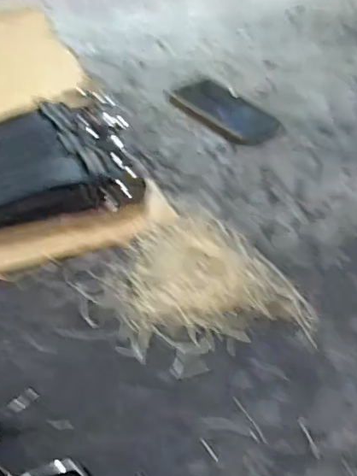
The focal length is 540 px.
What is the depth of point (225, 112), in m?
0.764
